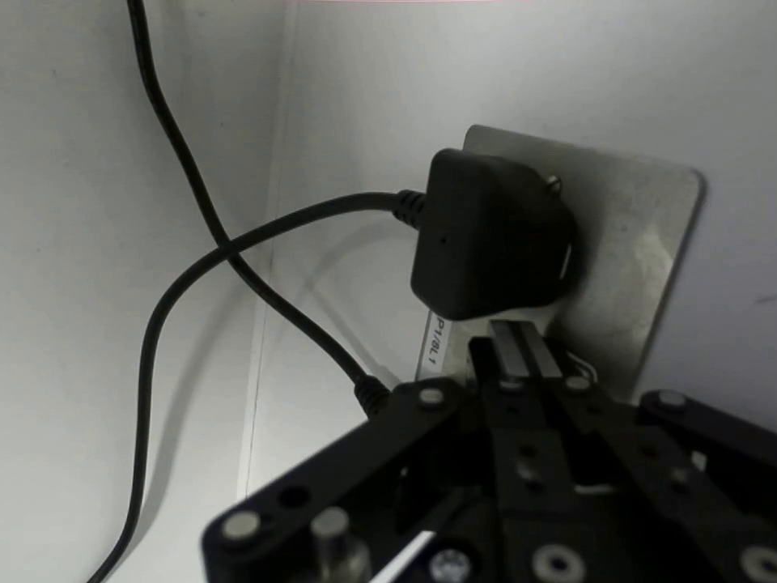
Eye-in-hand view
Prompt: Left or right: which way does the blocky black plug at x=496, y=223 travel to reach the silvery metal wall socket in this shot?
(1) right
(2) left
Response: 1

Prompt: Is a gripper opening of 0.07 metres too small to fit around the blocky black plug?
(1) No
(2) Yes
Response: 1

